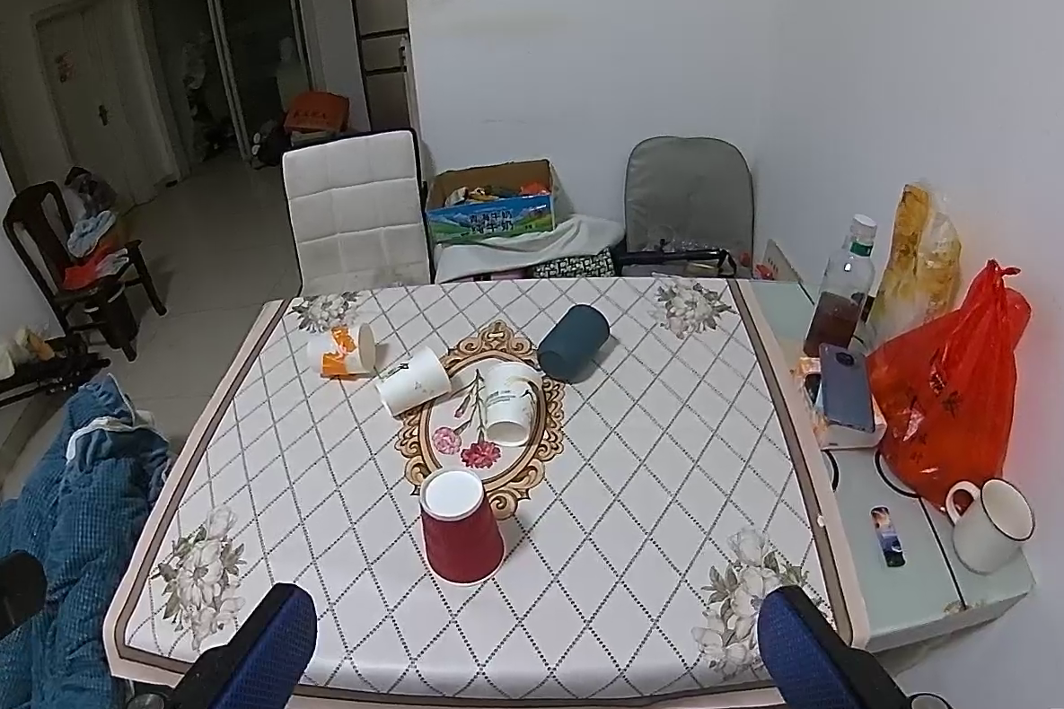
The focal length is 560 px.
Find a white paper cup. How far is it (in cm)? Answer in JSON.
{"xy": [416, 380], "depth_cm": 77.1}
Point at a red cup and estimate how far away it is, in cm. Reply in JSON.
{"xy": [456, 518], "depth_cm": 53.0}
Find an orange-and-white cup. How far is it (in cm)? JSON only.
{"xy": [341, 352], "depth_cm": 81.5}
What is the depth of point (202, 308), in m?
2.332
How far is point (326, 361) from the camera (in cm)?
82.0
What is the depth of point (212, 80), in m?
3.441
